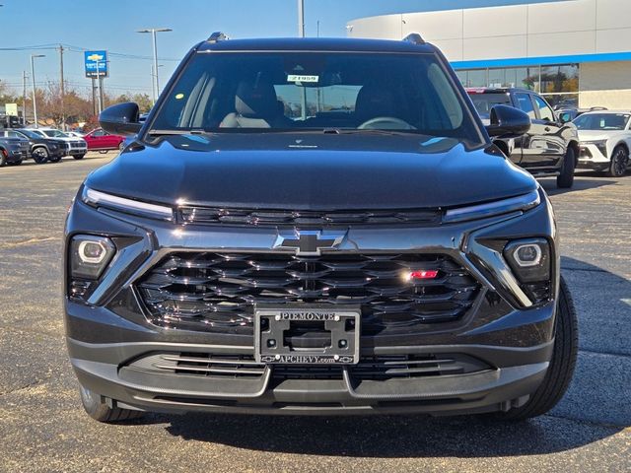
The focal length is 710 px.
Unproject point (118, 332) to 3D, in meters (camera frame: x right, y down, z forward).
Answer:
(-0.69, 0.34, 2.51)

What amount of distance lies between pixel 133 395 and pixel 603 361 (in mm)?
2746

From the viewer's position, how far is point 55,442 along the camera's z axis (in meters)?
3.06

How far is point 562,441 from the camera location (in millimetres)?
3064

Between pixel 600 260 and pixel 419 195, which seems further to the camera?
pixel 600 260

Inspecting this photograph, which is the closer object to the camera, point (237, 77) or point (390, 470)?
point (390, 470)

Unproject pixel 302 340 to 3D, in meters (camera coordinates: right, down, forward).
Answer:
(-0.05, 0.36, 2.45)

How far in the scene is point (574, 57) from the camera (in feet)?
115

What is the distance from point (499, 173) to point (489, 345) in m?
0.70

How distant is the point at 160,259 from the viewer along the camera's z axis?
2.49 m

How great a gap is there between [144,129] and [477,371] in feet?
6.97

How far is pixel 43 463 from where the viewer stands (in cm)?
288

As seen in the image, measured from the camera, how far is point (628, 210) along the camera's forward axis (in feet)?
36.8

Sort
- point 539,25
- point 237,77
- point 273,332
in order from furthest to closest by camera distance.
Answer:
point 539,25 > point 237,77 > point 273,332

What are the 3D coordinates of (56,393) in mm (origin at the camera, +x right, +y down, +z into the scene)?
(-1323, 804, 3650)

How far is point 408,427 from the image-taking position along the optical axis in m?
3.23

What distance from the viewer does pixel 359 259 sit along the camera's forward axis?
8.11 ft

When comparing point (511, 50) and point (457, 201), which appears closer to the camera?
point (457, 201)

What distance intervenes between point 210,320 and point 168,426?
975mm

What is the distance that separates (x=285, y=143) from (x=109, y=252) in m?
1.00

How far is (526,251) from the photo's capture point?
257cm

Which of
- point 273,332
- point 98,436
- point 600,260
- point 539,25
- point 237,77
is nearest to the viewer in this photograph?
point 273,332

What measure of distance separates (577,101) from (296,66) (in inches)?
1396
